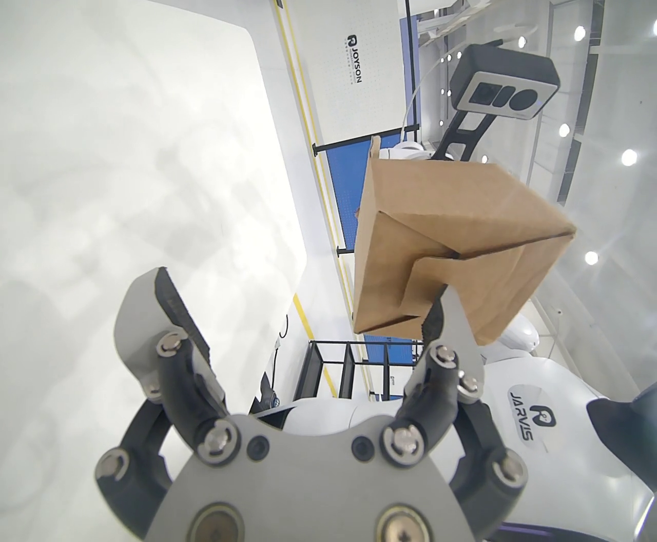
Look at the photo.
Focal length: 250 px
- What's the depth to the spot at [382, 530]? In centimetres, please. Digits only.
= 4.5
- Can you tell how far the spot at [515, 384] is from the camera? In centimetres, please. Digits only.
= 38.1
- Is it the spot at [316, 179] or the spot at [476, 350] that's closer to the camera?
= spot at [476, 350]
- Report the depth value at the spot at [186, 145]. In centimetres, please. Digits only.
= 33.2
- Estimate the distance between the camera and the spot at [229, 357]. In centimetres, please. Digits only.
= 40.4
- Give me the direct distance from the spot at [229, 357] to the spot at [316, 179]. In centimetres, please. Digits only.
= 300.9
